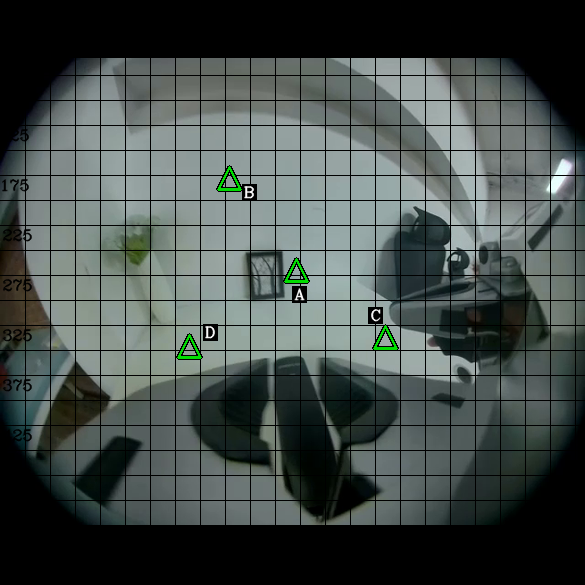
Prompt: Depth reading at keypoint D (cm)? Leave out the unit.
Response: 26.3

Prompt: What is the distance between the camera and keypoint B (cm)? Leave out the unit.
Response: 28.9

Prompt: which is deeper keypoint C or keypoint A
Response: keypoint A

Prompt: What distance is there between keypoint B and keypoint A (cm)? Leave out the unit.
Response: 34.8

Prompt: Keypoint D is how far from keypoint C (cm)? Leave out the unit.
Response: 47.1

